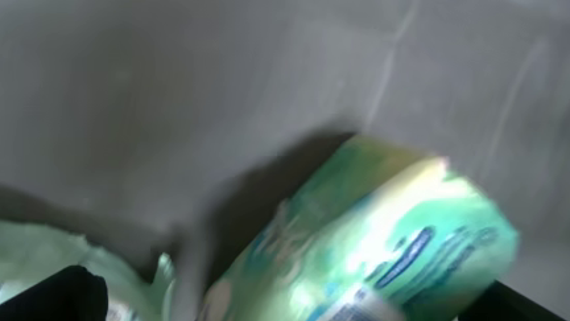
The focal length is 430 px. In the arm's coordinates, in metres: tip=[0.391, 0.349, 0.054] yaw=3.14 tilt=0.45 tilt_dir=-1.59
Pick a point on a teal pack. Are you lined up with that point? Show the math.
Teal pack: at (384, 247)
Going straight down, the gripper lands at: (274, 292)
Gap right in the picture: about 0.021 m
Gap up in the picture: about 0.013 m
Picture right, in the arm's axes = (cos(yaw), sin(yaw)) = (cos(3.14), sin(3.14)) = (-1.000, 0.002)
Picture up, in the arm's axes = (-sin(yaw), cos(yaw)) = (-0.002, -1.000)
Move = gap right * picture right + gap up * picture up = 0.021 * (-1.000, 0.002) + 0.013 * (-0.002, -1.000) = (-0.021, -0.013) m
New position = tip + move = (0.391, 0.349) + (-0.021, -0.013) = (0.370, 0.336) m
Length of the move = sqrt((-0.021)^2 + (-0.013)^2) = 0.025 m
Lined up (within 0.02 m)? 0.025 >= 0.02, so no
